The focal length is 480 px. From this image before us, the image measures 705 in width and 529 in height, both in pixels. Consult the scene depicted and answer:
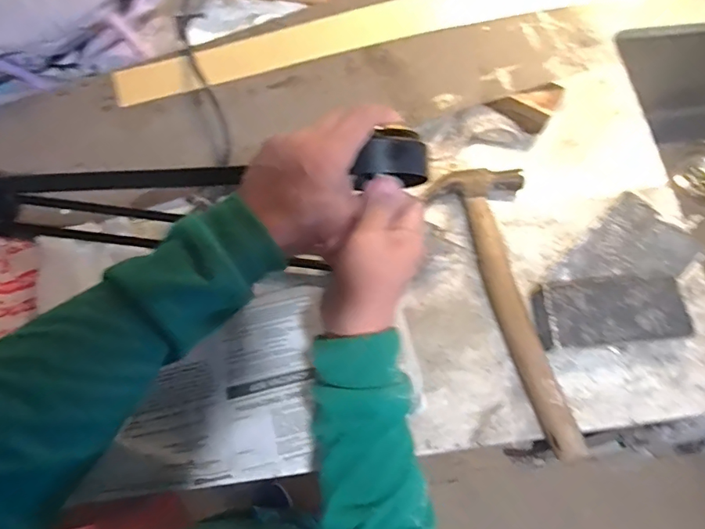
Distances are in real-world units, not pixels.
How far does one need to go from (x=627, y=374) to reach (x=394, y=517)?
279 mm

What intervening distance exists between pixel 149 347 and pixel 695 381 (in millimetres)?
459

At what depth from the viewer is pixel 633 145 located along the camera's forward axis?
1.730 ft

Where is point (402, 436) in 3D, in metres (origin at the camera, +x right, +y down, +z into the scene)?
(0.033, 0.112, 0.312)

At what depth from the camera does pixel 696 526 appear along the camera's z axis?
110.5cm

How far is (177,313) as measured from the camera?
29.5 centimetres

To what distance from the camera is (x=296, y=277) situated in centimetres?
46.9

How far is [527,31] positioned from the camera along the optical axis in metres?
0.51

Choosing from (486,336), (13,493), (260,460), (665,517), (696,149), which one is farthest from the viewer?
(665,517)

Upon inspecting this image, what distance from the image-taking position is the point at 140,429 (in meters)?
0.42

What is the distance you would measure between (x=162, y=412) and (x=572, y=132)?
0.51m

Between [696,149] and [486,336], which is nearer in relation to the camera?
[486,336]

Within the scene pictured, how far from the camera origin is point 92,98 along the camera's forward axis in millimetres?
513

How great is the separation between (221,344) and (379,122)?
0.824 feet

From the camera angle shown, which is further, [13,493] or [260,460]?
[260,460]

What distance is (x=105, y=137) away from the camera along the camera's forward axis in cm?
50.9

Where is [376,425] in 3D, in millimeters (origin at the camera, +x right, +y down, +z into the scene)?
(16, 101, 303)

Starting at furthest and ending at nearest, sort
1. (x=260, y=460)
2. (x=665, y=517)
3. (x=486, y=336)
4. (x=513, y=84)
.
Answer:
(x=665, y=517), (x=513, y=84), (x=486, y=336), (x=260, y=460)

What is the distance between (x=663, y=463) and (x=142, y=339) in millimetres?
1426

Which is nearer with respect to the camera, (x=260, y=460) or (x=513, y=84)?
(x=260, y=460)

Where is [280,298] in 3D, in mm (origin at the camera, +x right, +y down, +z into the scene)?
(-67, 32, 463)

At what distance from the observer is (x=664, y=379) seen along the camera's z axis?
1.419 feet

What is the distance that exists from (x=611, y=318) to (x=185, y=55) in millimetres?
502
